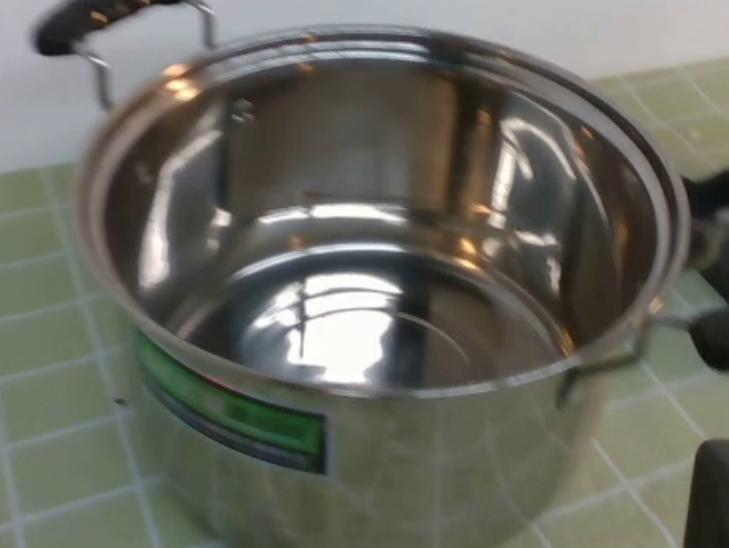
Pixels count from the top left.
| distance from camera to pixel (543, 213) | 47.2 cm |
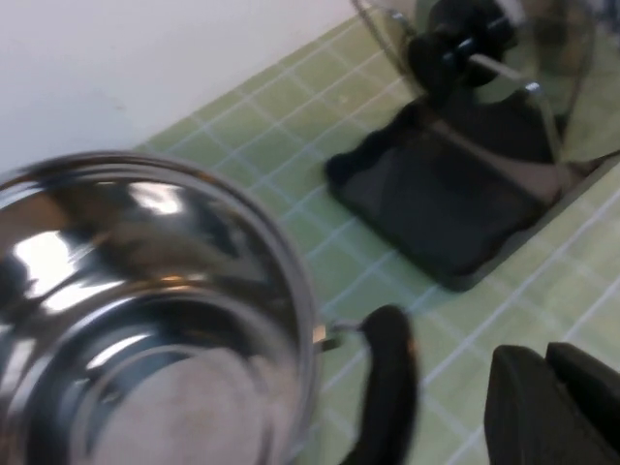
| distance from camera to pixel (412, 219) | 46.4 cm |
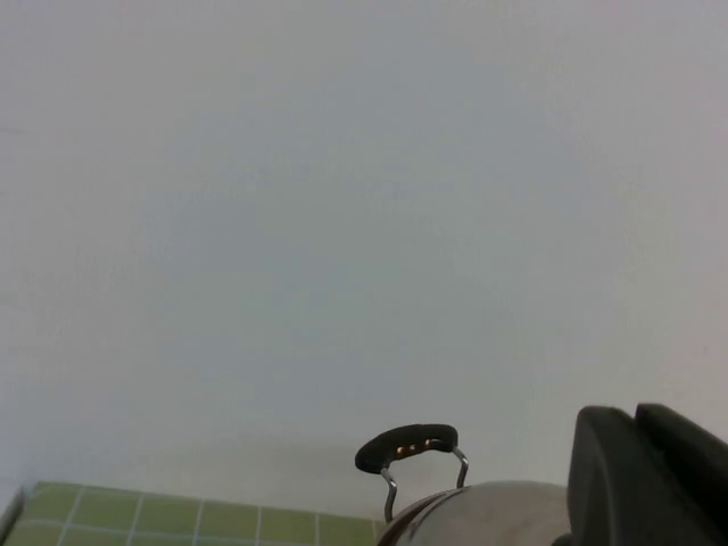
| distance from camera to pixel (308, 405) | 56.7 cm |
